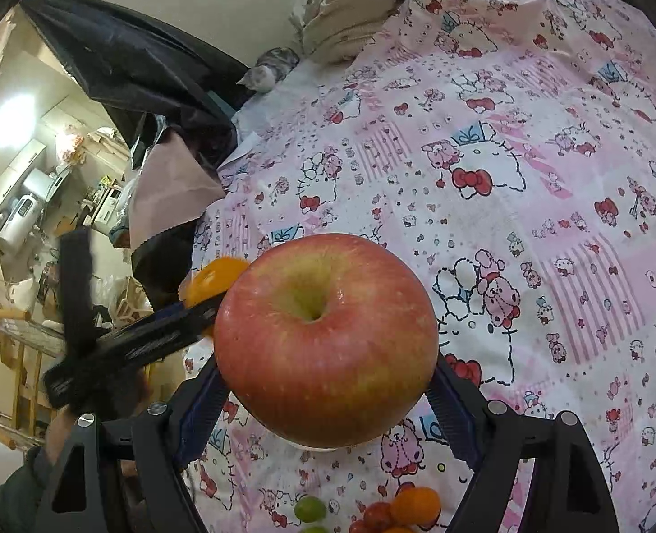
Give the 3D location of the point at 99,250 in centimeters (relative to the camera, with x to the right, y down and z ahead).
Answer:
(-217.5, -17.9, 199.2)

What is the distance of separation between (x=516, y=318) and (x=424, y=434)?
139 mm

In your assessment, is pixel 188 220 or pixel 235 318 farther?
pixel 188 220

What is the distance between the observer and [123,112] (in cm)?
79.0

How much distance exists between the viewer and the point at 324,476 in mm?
245

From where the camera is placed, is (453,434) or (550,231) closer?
(453,434)

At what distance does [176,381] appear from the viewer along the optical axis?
1353mm

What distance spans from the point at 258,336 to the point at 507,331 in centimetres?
23.2

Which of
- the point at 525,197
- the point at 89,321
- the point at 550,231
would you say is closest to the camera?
the point at 89,321

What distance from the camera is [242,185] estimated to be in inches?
23.96

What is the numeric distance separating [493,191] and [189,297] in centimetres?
33.2

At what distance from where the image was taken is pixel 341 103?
559 mm

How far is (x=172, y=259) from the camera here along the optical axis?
55.2 cm

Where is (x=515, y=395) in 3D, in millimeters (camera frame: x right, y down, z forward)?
(163, 110, 181)

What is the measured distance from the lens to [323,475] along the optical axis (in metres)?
0.247

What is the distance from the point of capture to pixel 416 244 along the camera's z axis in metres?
0.314

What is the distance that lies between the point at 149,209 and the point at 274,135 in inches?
15.26

